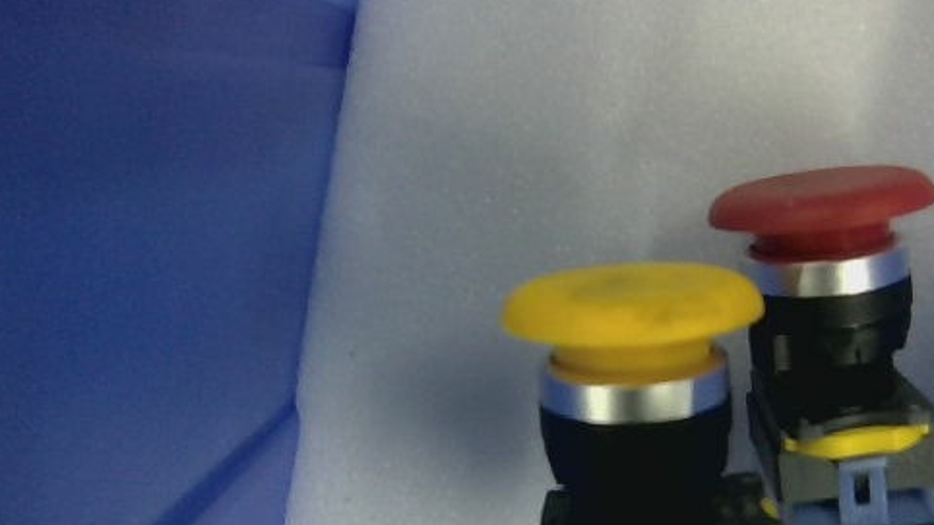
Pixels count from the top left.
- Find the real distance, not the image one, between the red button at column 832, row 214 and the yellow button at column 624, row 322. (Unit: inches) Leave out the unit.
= 1.6
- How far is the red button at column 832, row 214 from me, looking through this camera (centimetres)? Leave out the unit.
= 14.6
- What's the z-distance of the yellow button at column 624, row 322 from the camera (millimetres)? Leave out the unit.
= 134
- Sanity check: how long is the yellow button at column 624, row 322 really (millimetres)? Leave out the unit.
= 39
